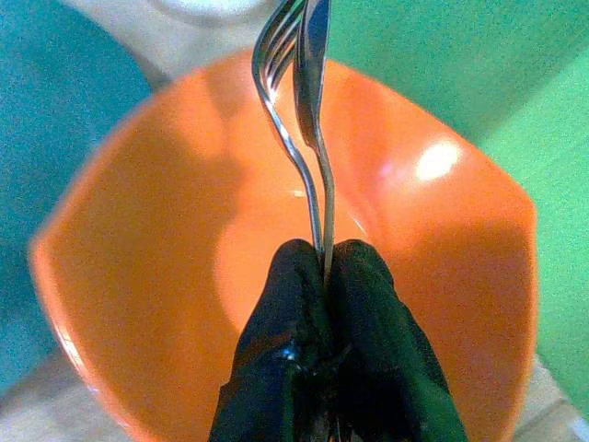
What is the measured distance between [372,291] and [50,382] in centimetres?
14.3

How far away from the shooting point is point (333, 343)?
2.62 inches

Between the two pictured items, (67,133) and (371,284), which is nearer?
(371,284)

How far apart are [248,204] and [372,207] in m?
0.068

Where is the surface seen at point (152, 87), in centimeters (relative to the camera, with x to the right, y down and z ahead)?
(-8.4, -7.6, 22.0)

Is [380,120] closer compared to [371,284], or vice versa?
[371,284]

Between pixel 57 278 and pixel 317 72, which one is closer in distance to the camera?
pixel 317 72

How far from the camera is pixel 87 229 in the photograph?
13.5cm

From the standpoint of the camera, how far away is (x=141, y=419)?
122mm

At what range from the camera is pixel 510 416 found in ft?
0.458

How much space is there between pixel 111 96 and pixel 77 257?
105 millimetres

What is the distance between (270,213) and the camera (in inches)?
7.60

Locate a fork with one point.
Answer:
(263, 69)

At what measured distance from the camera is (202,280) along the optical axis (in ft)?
0.575

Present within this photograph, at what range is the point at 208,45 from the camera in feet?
0.815

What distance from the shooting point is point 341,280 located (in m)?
0.076

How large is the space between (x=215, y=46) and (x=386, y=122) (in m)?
0.135

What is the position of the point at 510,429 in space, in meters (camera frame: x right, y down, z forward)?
(0.079, 0.078, 0.138)
